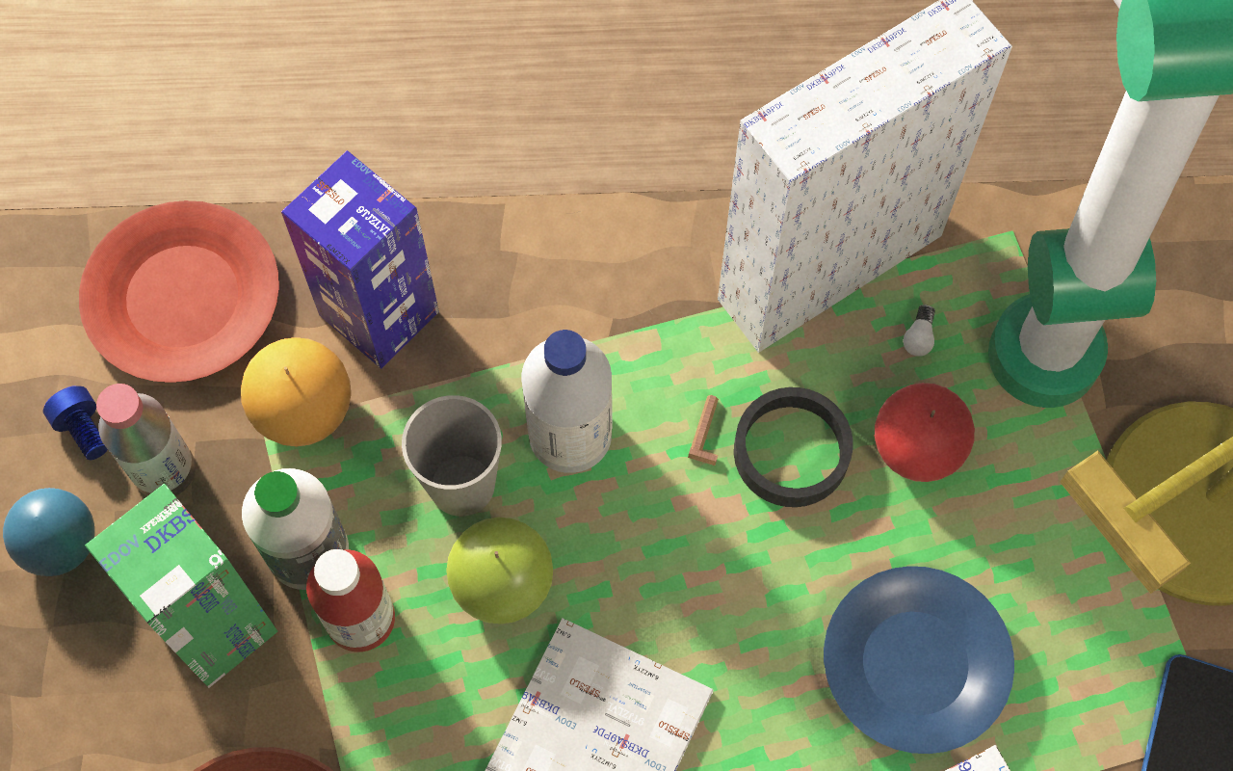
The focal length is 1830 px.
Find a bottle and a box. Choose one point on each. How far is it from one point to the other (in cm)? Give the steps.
Bottle: pixel (351, 599), depth ≈ 128.9 cm
Box: pixel (182, 585), depth ≈ 120.4 cm
Difference across the image ≈ 10.0 cm
Depth difference = 128.9 - 120.4 = 8.5 cm
Straight-line distance = sqrt(difference across the image^2 + depth difference^2) = sqrt(10.0^2 + 8.5^2) = 13.1 cm
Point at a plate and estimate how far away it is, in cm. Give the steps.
Location: (919, 659)
Edge pixels: (824, 659), (1013, 659)
Span in pixels = 1013 - 824 = 189 px
Actual span ≈ 14.2 cm
Depth = focal length * actual span / span in pixels = 1830 * 14.2 / 189 = 137.5 cm
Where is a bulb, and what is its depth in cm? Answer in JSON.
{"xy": [921, 332], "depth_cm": 145.7}
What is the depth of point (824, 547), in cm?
141.7
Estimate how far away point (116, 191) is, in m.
2.260
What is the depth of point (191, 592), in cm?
120.8
